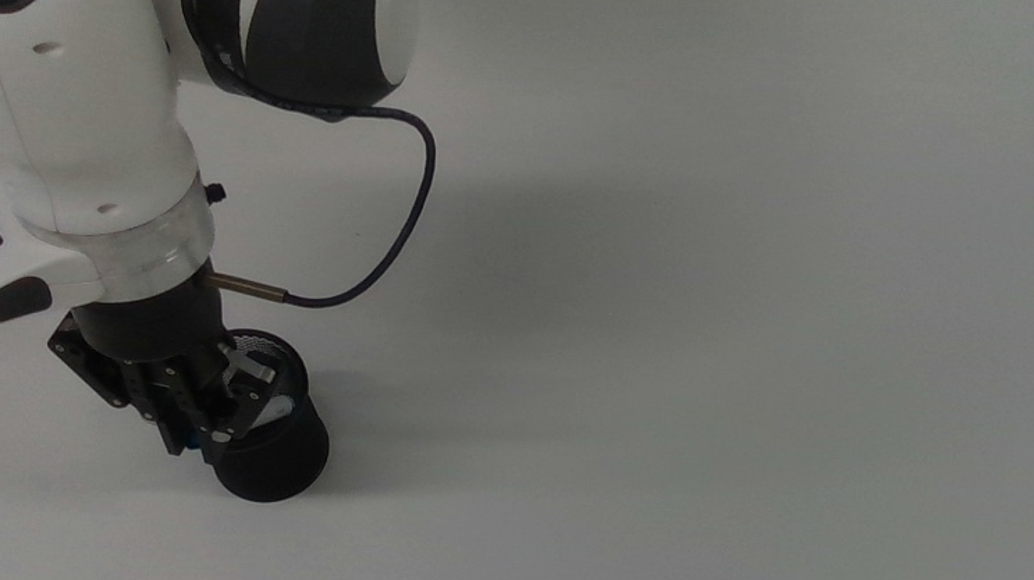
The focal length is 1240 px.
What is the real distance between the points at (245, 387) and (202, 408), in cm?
4.5
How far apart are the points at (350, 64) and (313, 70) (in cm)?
1.7
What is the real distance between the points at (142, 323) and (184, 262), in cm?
4.5
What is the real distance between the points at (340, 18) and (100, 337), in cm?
21.6
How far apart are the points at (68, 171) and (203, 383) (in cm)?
18.5
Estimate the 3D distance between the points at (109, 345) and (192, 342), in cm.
4.1
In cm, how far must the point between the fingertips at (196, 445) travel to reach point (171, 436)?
1.9
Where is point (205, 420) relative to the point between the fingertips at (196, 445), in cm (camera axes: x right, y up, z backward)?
2.2, 1.5, 5.0
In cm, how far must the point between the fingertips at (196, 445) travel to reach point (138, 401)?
5.9
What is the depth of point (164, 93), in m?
0.55
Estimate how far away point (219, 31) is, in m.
0.56
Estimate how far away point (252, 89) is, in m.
0.60
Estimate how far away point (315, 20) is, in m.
0.55
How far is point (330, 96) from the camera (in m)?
0.58
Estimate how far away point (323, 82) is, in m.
0.57
